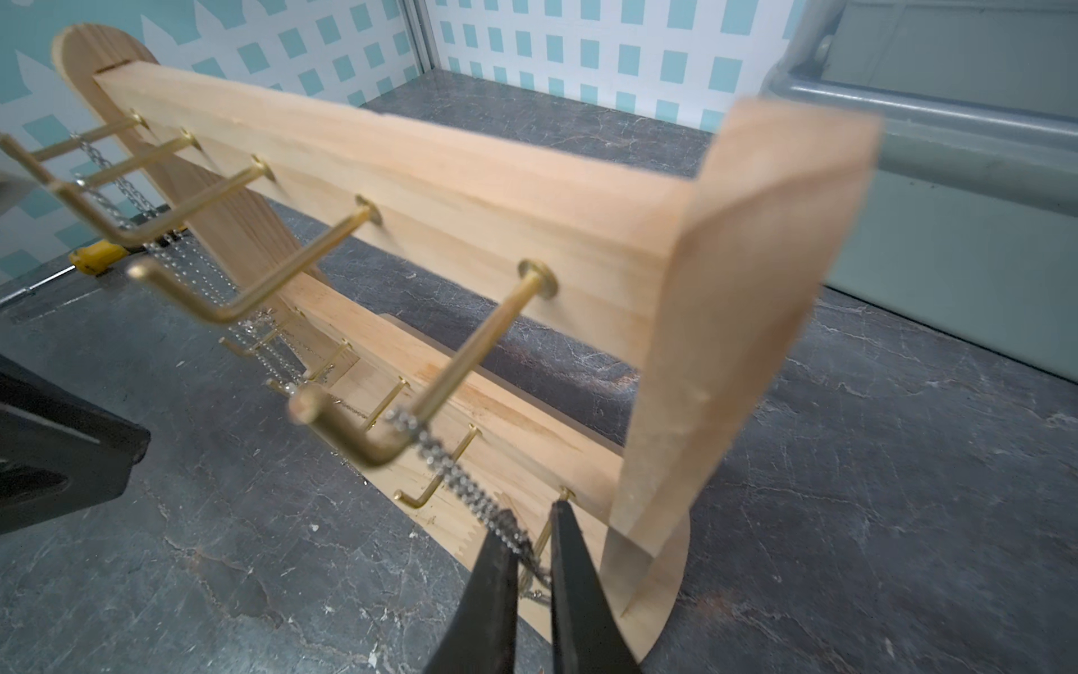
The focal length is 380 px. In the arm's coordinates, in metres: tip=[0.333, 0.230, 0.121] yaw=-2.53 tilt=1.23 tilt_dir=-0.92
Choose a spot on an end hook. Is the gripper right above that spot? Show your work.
End hook: at (466, 349)
Spot straight below the gripper: (532, 541)
Gap right in the picture: about -0.002 m
Gap up in the picture: about 0.004 m
Picture right, in the arm's axes = (cos(yaw), sin(yaw)) = (cos(-2.53), sin(-2.53)) = (-0.819, -0.574)
Picture up, in the arm's axes = (-sin(yaw), cos(yaw)) = (0.574, -0.819)
Move = gap right * picture right + gap up * picture up = -0.002 * (-0.819, -0.574) + 0.004 * (0.574, -0.819) = (0.004, -0.002) m
New position = tip + move = (0.333, 0.230) + (0.004, -0.002) = (0.337, 0.228) m
Distance to move = sqrt(0.004^2 + (-0.002)^2) = 0.004 m
Lined up (within 0.02 m)? 0.004 < 0.02, so yes
